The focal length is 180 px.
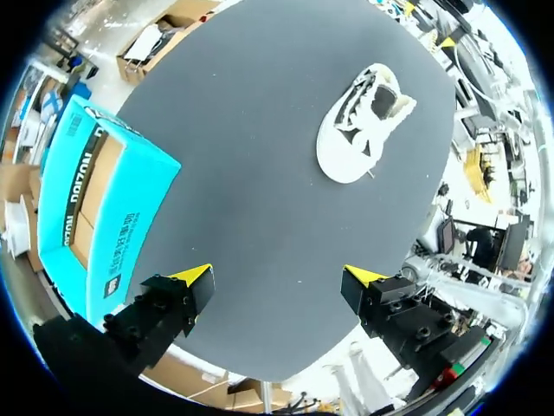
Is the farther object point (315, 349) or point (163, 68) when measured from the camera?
point (315, 349)

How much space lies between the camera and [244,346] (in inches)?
11.61

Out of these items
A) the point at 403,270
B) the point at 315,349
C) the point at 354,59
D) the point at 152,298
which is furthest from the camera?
the point at 403,270

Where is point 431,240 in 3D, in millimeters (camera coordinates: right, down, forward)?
(975, 237, 849)

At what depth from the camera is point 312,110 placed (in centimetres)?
28.0

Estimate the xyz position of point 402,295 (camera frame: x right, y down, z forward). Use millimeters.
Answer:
(58, 43, 63)

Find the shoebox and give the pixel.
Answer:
[96,199]

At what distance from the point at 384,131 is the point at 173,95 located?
1.175 ft

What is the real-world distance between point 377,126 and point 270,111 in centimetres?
16.9

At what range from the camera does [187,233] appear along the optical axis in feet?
0.891

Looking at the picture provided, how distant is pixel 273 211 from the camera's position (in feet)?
0.931

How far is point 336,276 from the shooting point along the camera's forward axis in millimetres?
303

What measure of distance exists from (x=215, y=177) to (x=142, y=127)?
0.613 ft

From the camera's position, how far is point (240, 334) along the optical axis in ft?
0.958

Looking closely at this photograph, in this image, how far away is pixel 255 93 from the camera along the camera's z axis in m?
0.268

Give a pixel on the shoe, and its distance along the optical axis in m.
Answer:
(363, 126), 0.221 m

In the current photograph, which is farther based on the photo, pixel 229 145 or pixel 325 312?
pixel 325 312

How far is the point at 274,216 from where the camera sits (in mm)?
284

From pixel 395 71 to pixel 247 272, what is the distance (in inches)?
21.91
